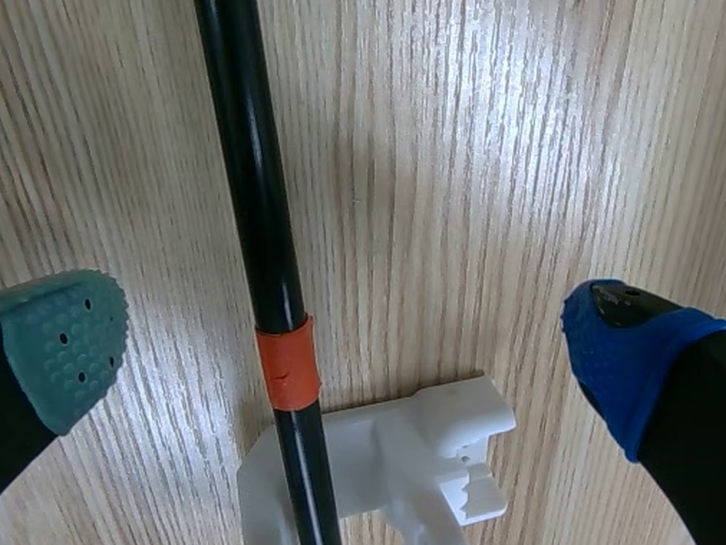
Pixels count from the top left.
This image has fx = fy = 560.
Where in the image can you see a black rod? (250, 198)
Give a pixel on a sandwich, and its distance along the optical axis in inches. Can't see any sandwich.
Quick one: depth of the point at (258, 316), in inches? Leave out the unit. 4.9
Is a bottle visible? No.
